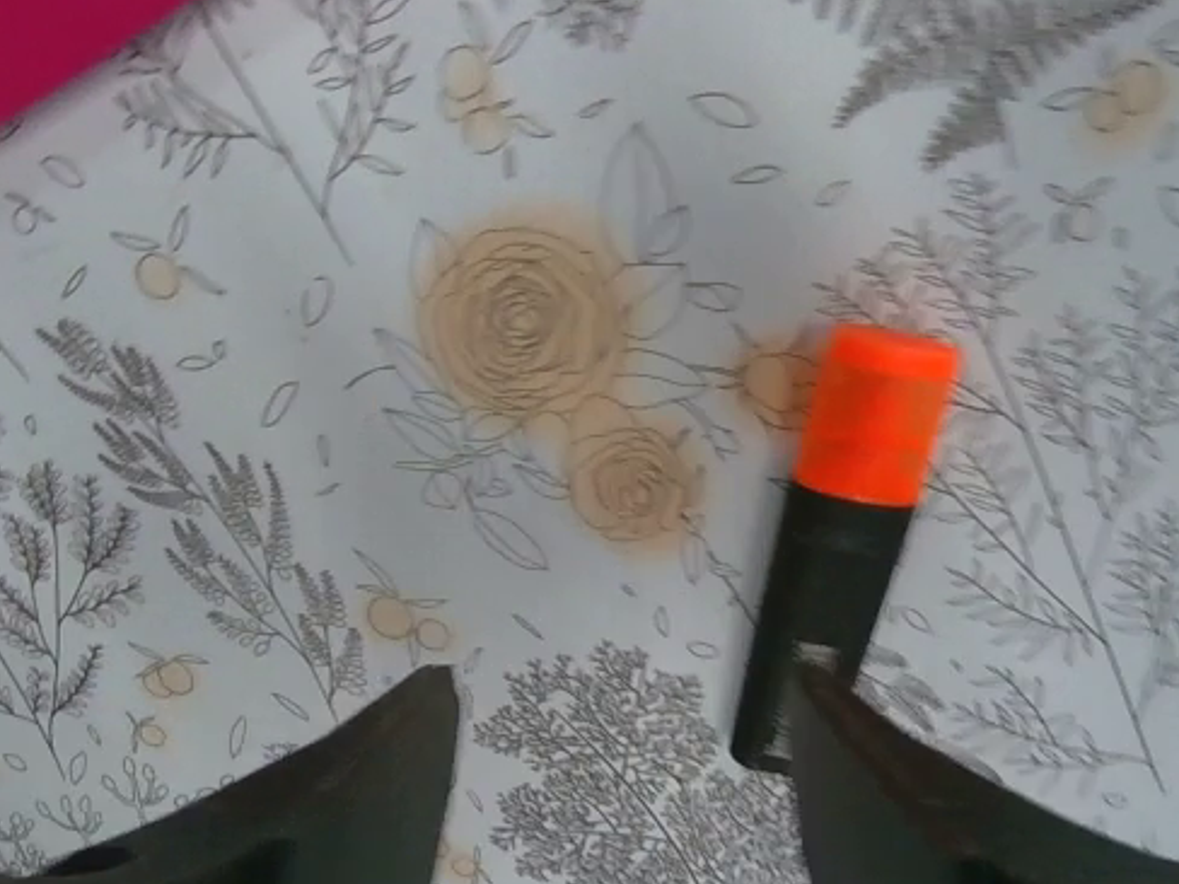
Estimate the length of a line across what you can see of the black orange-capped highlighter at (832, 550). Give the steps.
Real size ≈ 2.5 cm
Opposite edges: (779, 535), (893, 567)
Size in the image = √((893 - 779)² + (567 - 535)²) = 118 px
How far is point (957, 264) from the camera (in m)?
0.188
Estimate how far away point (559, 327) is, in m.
0.197
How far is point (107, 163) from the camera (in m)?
0.188
